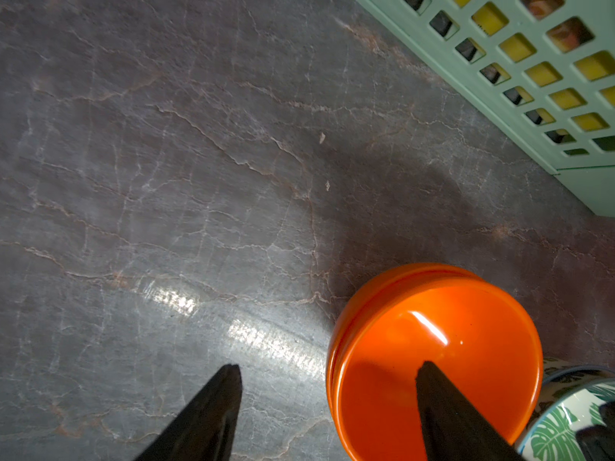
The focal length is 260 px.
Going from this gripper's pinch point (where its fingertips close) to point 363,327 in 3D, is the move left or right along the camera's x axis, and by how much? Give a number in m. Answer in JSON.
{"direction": "right", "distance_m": 0.018}

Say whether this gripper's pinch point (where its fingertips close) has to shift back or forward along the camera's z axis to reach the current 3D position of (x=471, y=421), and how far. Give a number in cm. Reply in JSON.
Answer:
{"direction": "back", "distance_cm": 3.2}

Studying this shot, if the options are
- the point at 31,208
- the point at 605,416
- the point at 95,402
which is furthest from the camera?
the point at 95,402

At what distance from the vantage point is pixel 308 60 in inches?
6.30

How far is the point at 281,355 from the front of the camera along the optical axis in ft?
0.619

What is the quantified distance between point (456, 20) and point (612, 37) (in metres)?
0.065

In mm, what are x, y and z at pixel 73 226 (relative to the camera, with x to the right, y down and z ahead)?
(-135, -2, 162)

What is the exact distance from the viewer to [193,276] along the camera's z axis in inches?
6.84

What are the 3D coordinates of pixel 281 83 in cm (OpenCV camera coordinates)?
(-1.5, -8.5, 16.1)

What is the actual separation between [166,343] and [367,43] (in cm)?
22.4

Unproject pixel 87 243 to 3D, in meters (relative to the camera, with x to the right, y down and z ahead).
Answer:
(-0.129, 0.007, 0.165)

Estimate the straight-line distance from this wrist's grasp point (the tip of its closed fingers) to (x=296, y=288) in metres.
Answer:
0.089

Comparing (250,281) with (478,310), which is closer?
(478,310)

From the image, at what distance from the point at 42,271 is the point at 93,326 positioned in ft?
0.133

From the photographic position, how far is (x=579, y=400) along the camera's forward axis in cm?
18.6

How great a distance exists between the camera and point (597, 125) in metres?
0.133

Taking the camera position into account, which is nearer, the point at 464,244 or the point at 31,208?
the point at 31,208

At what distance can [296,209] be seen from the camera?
0.174 metres

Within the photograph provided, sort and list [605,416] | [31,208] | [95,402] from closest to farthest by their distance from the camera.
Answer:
[605,416] → [31,208] → [95,402]

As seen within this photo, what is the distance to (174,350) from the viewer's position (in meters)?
0.180

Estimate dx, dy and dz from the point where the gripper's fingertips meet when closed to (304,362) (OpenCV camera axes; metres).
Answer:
(-0.010, 0.040, 0.096)

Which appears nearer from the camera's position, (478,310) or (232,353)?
(478,310)

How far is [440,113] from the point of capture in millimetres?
173

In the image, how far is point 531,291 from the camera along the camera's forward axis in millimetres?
204

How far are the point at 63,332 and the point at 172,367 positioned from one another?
0.065 m

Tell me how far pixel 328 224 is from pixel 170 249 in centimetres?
10.1

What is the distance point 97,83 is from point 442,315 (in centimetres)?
23.5
